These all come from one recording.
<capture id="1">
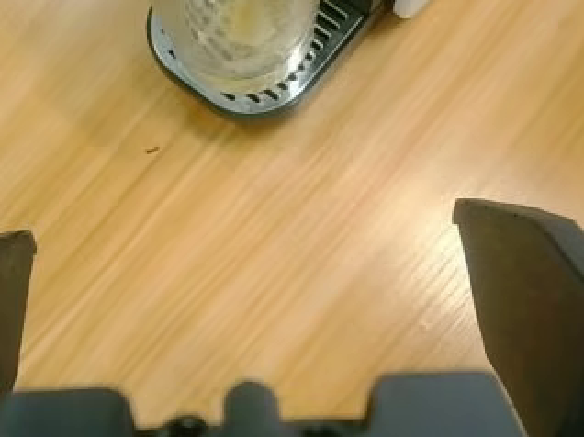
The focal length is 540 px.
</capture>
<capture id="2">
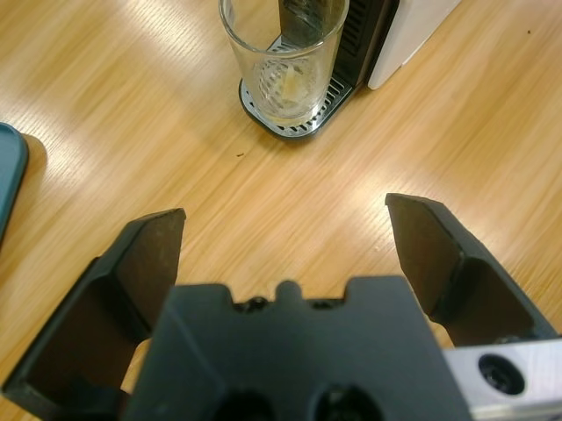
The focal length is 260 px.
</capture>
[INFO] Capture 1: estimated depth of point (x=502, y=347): 10 cm
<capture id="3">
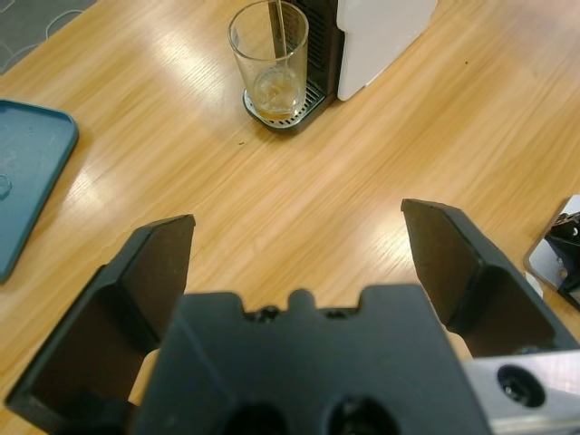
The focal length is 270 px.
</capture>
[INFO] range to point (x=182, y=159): 33 cm
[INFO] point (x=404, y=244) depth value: 30 cm
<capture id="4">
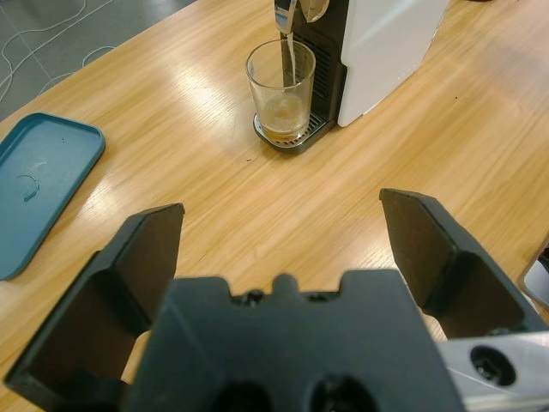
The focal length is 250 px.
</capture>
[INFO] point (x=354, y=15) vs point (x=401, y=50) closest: point (x=354, y=15)
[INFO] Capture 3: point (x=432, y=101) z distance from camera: 34 cm
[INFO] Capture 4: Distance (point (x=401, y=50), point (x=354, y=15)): 13 cm
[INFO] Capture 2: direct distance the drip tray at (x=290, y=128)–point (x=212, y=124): 8 cm
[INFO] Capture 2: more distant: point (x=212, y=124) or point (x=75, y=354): point (x=212, y=124)
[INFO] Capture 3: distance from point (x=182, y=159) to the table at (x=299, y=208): 16 cm
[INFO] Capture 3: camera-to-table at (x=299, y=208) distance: 31 cm
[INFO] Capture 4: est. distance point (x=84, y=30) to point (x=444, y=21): 235 cm
